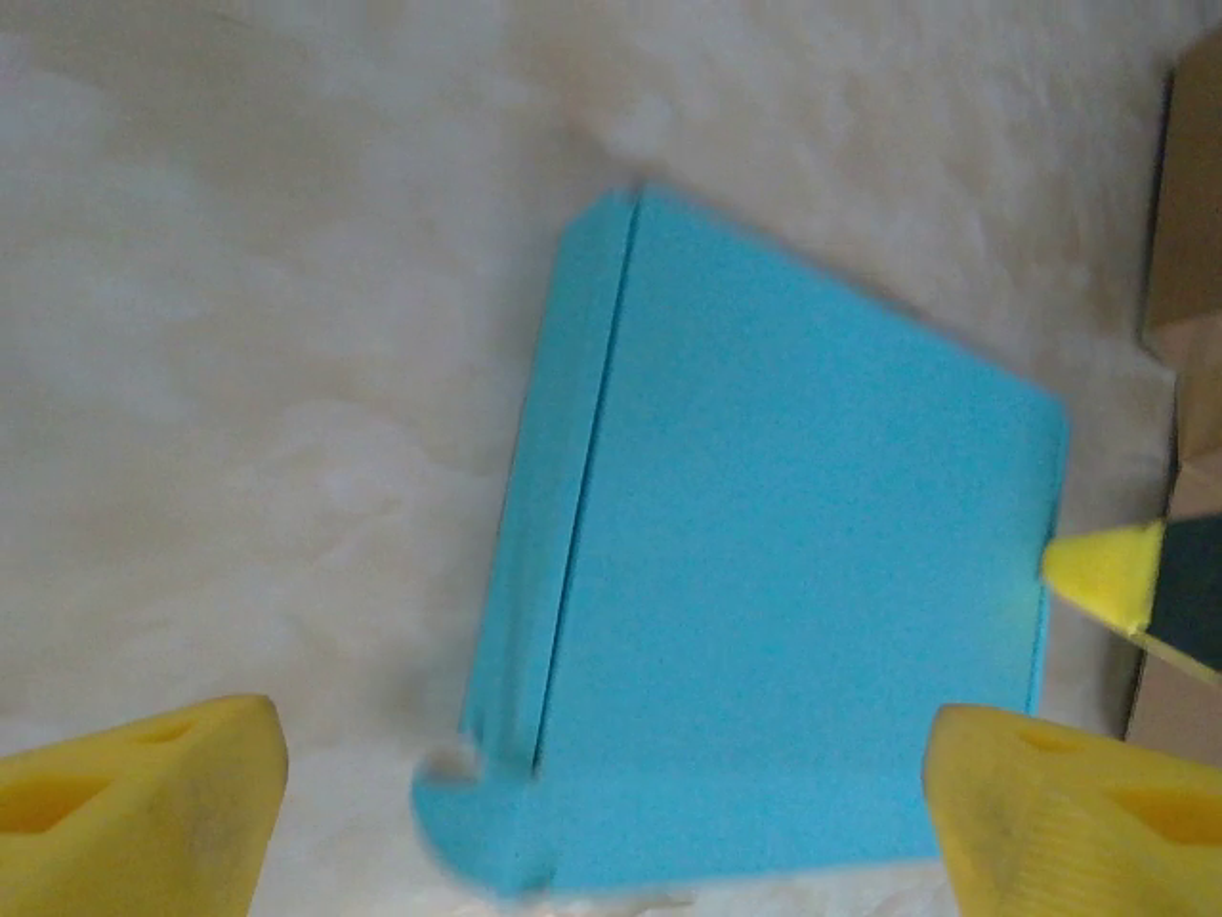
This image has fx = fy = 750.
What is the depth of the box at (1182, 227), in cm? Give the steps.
Real span ~ 15.3 cm
Opposite edges: (1182, 58), (1182, 367)
Span in pixels = 367 - 58 = 309 px
Depth = focal length * real span / span in pixels = 750 * 15.3 / 309 = 37.1 cm
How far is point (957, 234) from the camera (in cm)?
28.1
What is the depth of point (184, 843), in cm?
7.4
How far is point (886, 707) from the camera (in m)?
0.214
